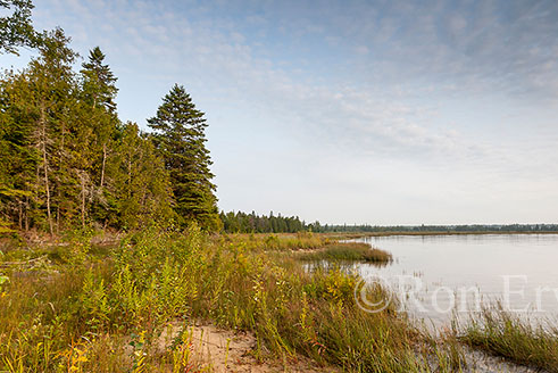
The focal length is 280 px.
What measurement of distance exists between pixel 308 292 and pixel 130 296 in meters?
4.26

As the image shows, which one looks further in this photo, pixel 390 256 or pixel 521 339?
pixel 390 256

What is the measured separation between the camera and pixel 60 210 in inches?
894

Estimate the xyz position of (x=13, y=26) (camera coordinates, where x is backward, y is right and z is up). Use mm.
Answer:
(-15210, -12082, 7184)

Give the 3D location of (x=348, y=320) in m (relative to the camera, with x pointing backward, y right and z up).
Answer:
(-5.09, 1.37, -2.61)

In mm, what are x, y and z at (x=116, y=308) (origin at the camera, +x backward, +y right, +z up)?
(-4177, -2298, -1801)

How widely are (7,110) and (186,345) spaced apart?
26302mm

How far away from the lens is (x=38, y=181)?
20745 mm

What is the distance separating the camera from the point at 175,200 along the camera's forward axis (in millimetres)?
28581

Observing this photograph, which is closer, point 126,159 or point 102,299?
point 102,299

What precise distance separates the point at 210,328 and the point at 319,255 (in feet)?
63.1

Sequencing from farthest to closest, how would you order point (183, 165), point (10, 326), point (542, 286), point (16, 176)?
point (183, 165), point (16, 176), point (542, 286), point (10, 326)

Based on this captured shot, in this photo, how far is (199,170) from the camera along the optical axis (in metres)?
30.6

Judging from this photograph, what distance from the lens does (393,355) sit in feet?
13.1

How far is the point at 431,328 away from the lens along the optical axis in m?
5.93

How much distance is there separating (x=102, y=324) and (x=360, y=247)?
28.8 metres

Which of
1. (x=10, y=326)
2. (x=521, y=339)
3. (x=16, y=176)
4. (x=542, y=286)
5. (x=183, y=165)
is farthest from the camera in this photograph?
(x=183, y=165)

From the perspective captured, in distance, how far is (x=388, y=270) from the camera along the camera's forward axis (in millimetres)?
17752

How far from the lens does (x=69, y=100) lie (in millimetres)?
23805

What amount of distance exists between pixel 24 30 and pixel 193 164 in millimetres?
16093

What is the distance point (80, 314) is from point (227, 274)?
10.3ft

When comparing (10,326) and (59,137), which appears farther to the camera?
(59,137)

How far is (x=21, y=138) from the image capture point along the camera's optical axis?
20.8 m
